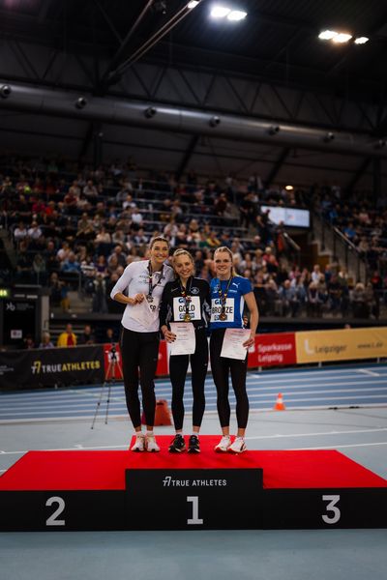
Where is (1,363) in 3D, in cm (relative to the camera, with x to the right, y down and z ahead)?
(-504, 194, 1593)

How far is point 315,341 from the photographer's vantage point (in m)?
18.5

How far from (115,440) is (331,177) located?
1019 inches

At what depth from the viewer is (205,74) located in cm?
2606

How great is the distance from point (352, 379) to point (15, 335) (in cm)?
956

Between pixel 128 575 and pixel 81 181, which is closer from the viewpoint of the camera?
pixel 128 575

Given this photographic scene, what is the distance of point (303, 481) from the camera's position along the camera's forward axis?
4.30 meters

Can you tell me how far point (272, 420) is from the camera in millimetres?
10523

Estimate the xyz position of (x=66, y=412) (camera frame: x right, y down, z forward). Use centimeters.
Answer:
(-255, 245, 1215)

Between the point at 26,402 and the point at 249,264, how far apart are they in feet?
30.4

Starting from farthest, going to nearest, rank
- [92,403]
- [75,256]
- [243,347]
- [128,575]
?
[75,256] → [92,403] → [243,347] → [128,575]

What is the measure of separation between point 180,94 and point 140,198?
197 inches

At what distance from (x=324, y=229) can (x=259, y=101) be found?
21.5ft

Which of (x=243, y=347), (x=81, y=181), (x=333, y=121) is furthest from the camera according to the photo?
(x=333, y=121)

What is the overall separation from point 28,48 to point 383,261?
16.0 meters

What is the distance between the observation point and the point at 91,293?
17.8 metres

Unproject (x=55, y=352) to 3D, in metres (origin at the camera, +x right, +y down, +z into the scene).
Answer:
(-3.68, 1.66, 16.19)

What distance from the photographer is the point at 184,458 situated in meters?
4.68

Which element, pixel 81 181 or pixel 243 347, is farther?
pixel 81 181

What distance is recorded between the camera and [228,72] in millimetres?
26234

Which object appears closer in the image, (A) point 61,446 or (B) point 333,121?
(A) point 61,446

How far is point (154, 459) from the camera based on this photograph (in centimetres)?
463

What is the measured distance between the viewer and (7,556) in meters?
3.70
